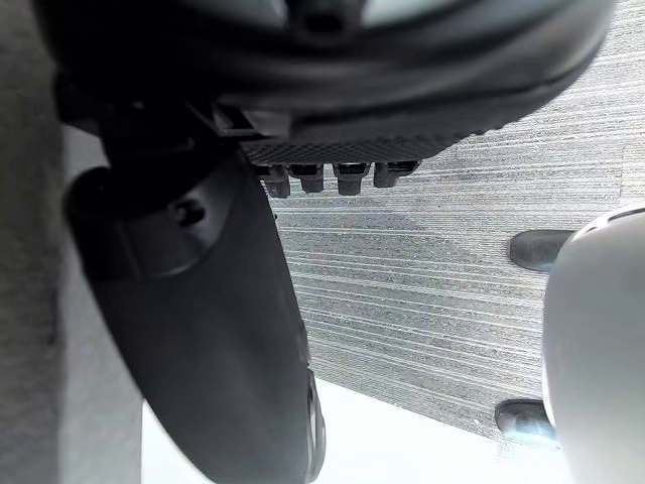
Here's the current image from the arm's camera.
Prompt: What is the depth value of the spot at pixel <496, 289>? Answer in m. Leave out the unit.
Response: 0.561

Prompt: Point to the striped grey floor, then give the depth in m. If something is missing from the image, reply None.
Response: <454, 252>, 0.597 m

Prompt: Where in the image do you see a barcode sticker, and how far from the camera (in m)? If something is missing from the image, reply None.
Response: None

